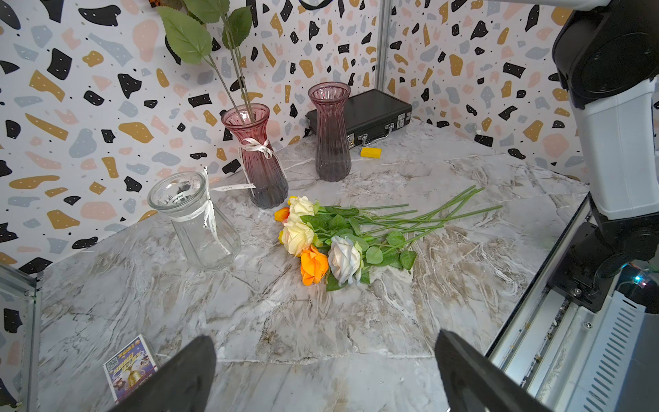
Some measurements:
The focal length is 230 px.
A string stretched from the spot at pixel [246, 76] to the spot at pixel [331, 49] would measure 32.8 cm.
The z-distance from the camera to the spot at pixel [210, 285] is 46.4 cm.
Measured in 3D, the distance from the spot at pixel [556, 379] to the spot at pixel [263, 180] is 59.0 cm.
Measured from the camera, the spot at pixel [331, 49] sits behind the spot at pixel [151, 121] by 24.9 cm.
In the depth comparison of the spot at pixel [246, 76] and the spot at pixel [556, 379], the closer one is the spot at pixel [556, 379].
The z-distance from the camera to the spot at pixel [263, 180] is 52.3 cm.
The range from the camera to the spot at pixel [218, 50] is 55.8 cm.
